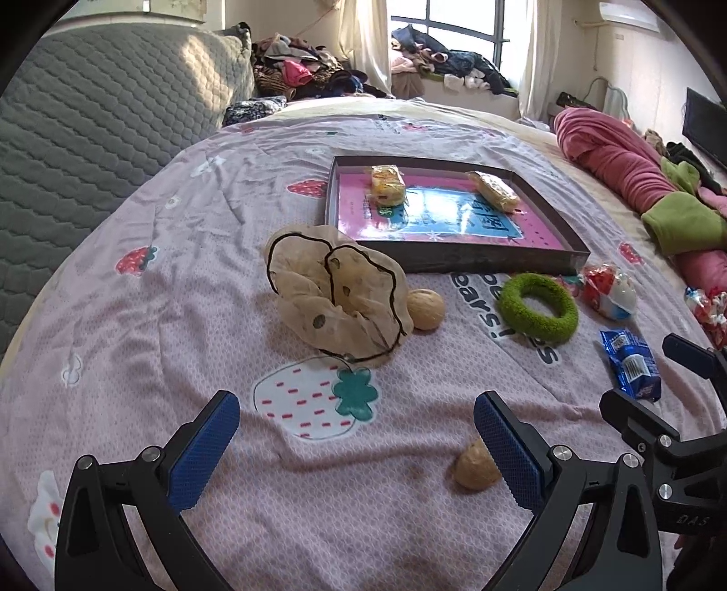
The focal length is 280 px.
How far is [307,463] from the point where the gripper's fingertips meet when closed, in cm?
5.3

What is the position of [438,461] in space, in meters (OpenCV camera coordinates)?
(0.044, 0.084, 0.137)

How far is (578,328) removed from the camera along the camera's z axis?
197 millimetres

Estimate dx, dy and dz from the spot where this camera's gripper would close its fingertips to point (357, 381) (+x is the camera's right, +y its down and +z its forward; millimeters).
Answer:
(-1, 9, 42)

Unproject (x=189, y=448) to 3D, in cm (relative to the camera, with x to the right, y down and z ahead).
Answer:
(-5.3, 4.3, 6.8)

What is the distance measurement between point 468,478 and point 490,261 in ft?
0.649

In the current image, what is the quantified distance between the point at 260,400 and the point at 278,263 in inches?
3.60

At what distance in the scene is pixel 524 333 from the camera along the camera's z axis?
201 mm

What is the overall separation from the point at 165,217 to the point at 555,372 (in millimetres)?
479

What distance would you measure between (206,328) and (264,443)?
0.102 meters

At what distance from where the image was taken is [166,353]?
0.175 m

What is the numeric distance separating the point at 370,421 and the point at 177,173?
0.559m

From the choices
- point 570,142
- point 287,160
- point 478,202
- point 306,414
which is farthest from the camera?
point 570,142

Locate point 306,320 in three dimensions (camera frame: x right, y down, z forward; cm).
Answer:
(-3.2, 0.6, 17.0)

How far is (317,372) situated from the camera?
17.7 cm

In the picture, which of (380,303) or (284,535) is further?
(380,303)

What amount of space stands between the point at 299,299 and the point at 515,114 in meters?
3.229

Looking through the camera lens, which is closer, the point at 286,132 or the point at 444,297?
the point at 444,297

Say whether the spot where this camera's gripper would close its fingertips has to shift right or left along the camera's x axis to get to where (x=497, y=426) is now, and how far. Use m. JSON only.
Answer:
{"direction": "right", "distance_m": 0.051}

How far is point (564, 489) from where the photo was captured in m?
0.047

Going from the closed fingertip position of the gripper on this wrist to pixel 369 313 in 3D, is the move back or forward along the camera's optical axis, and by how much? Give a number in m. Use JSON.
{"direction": "forward", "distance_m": 0.051}

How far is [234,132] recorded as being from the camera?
0.590 metres

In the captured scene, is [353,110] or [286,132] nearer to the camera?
[286,132]

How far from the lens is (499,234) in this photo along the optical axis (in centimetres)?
29.7

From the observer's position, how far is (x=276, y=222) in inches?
11.89

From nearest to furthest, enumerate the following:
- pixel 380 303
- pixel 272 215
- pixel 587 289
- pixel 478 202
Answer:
pixel 380 303 < pixel 587 289 < pixel 272 215 < pixel 478 202

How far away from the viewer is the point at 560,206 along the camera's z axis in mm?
376
